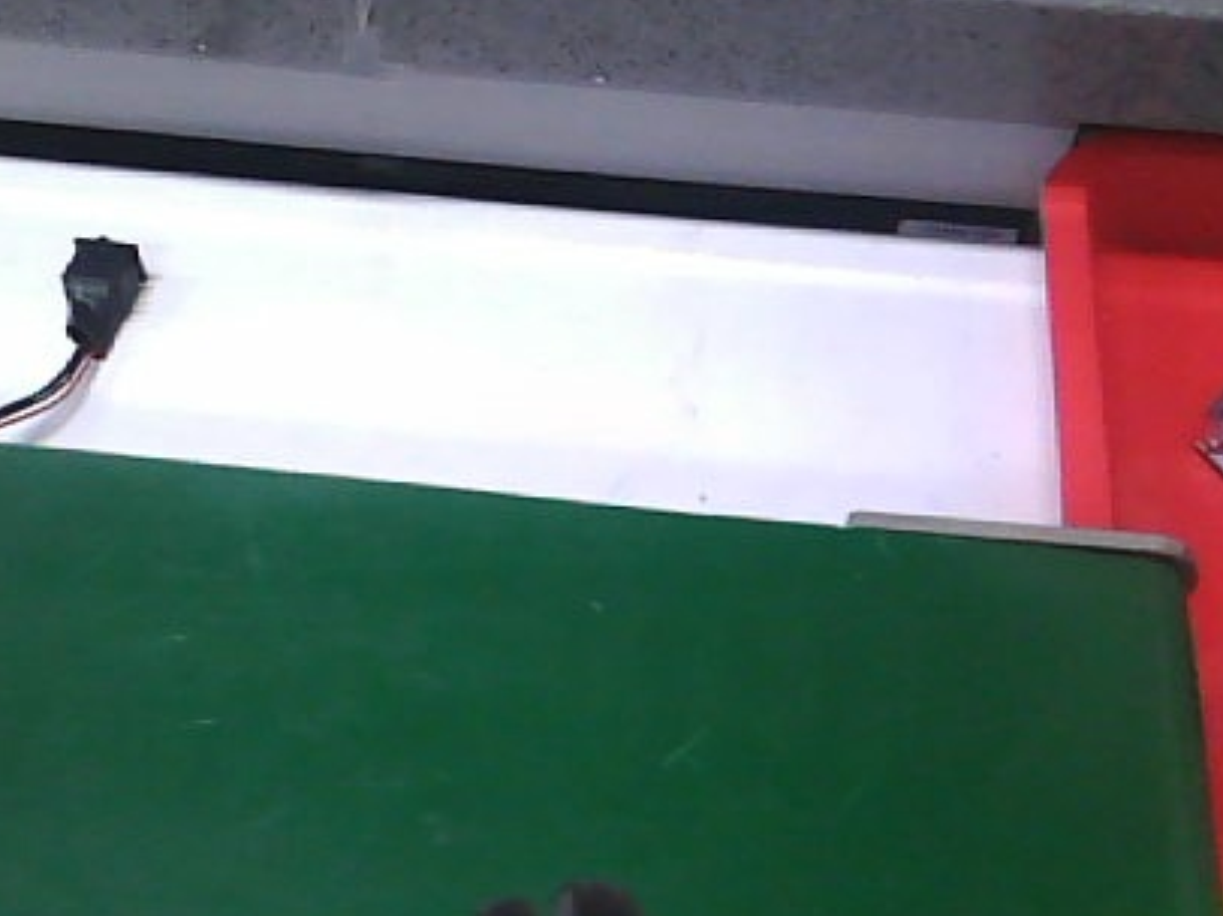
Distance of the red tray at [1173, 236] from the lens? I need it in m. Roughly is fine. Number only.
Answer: 0.47
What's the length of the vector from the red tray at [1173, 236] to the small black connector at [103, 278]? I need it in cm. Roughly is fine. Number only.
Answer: 34
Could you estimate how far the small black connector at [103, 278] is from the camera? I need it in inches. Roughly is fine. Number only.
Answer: 19
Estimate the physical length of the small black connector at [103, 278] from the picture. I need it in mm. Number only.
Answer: 36
